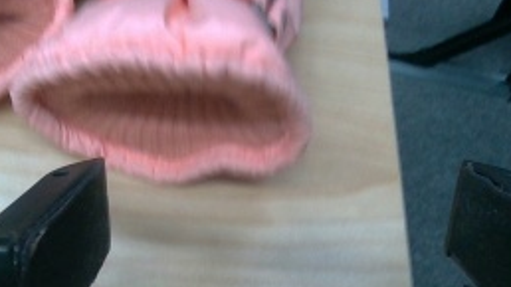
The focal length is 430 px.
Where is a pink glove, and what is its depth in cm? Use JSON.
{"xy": [185, 8], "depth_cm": 13.4}
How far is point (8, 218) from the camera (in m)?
0.07
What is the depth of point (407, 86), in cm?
116.9
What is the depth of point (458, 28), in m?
1.38
